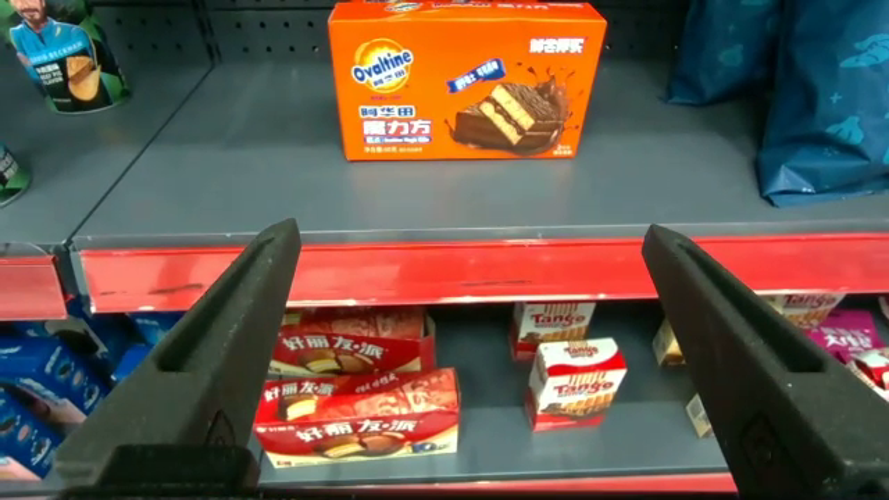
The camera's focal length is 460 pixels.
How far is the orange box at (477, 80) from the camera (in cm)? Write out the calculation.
True size ≈ 17.4 cm
Opposite edges: (335, 80), (592, 80)
Size in the image = 592 - 335 = 257 px
Distance = focal length × true size / size in the image = 460 × 17.4 / 257 = 31.1 cm
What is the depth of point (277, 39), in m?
0.501
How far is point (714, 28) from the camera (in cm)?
38.4
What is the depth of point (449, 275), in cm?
29.2
